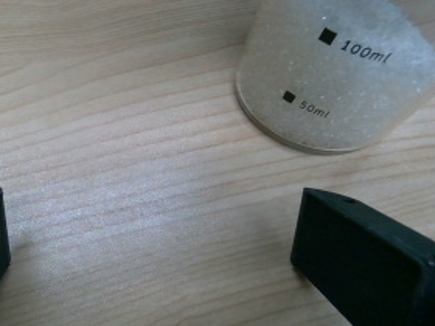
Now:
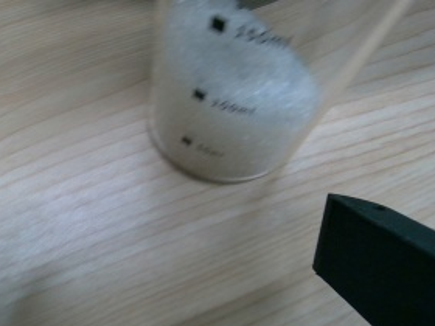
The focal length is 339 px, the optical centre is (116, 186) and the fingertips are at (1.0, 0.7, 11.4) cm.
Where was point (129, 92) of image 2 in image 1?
[215, 56]
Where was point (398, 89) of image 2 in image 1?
out of view
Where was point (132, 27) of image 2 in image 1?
out of view
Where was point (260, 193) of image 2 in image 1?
[351, 167]
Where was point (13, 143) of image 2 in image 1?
[92, 90]
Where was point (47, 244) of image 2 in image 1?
[124, 190]
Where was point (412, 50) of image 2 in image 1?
out of view
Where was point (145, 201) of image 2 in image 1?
[229, 160]
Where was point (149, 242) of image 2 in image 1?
[232, 201]
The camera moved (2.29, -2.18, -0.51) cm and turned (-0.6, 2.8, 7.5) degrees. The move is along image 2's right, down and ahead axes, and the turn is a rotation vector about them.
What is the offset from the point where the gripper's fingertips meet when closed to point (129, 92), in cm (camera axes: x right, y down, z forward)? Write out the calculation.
Match in image 1: (215, 56)
Lens distortion: small
With the camera's turn undone = (215, 56) rotated by (0.6, -2.8, -7.5) degrees = (180, 43)
Disparity in x = 180 − 129 = 51 px
Pixels from centre = 180 − 116 = 64 px
Depth = (focal length × move right − pixels from centre × move ahead) / disparity = (339 × 2.29 − 64 × (-0.51)) / 51 = (776.31 − (-32.64)) / 51 = 808.95 / 51 = 15.9 cm
Right of the camera = (x − centre x) × depth / focal length = (129 − 116) × 15.9 / 339 = 0.6 cm
Down from the camera = (y − centre y) × depth / focal length = (92 − 186) × 15.9 / 339 = -4.4 cm
From the fingertips = (right, down, depth) − fingertips = (0.6, -4.4, 15.9) − (1.0, 0.7, 11.4) = (-0.4, -5.1, 4.5) cm
If I closed now, would that point be between the fingertips? no
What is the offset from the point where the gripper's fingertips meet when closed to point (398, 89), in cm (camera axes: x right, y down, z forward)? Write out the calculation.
Match in image 1: out of view, so can't triangulate
Estimated depth ≈ 15.7 cm
Right of the camera ≈ 13.2 cm
Down from the camera ≈ -4.6 cm
From the fingertips = (right, down, depth) − fingertips = (13.2, -4.6, 15.7) − (1.0, 0.7, 11.4) = (12.2, -5.3, 4.3) cm
If I closed now, would that point be between the fingertips? no
